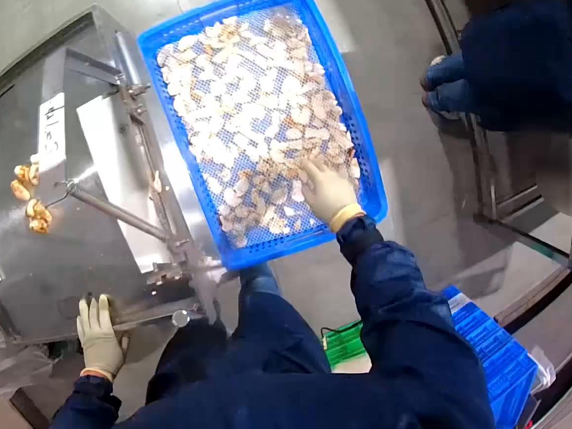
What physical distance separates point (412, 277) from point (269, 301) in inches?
17.19

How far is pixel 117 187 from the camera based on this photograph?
0.435 metres

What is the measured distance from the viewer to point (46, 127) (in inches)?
7.98

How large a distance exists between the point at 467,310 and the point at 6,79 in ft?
5.751

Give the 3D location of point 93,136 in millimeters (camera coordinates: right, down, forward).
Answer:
(-308, -132, 410)

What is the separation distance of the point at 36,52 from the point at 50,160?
15.58 inches

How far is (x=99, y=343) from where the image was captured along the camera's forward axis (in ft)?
1.520

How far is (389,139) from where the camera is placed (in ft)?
4.201

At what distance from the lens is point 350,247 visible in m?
0.479

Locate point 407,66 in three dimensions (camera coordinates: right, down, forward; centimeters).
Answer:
(61.1, -67.4, 122.3)

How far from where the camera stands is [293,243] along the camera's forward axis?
71.8cm

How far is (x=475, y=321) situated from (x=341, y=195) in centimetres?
107.2

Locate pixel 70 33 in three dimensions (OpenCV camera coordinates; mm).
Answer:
(-353, -330, 358)

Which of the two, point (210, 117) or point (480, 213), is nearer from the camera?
point (210, 117)

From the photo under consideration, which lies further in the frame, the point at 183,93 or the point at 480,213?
the point at 480,213

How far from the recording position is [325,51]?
607 millimetres

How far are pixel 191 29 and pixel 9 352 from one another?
1179 millimetres

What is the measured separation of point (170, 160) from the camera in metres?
0.510

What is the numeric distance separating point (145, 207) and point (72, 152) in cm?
17.2

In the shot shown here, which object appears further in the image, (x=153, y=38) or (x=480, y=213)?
(x=480, y=213)

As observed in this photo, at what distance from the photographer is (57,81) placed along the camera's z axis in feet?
0.708
